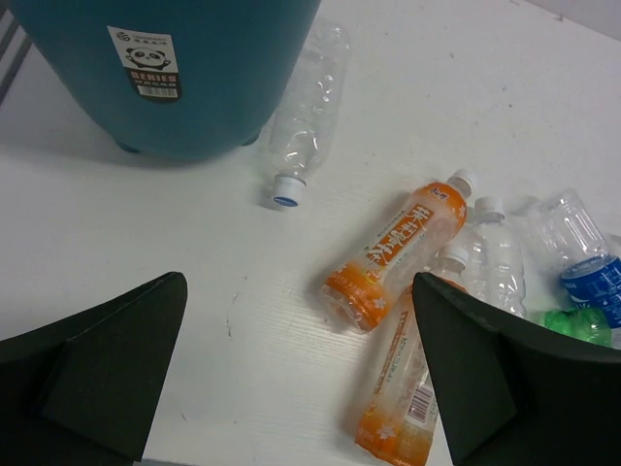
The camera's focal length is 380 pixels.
Prompt: Is advancing the gripper 6.6 centimetres too little to take its fingertips up to the orange bottles located at (398,252)?
Response: Yes.

Prompt: Relative to the teal bin located at (194,68), is the orange bottles located at (398,252) on the left or the right in the image?
Response: Right.

Prompt: Imagine the robot picked up the teal bin located at (194,68) and placed it at the orange bottles located at (398,252). Would it have moved the object closer to the camera or farther from the camera?
Response: Farther.

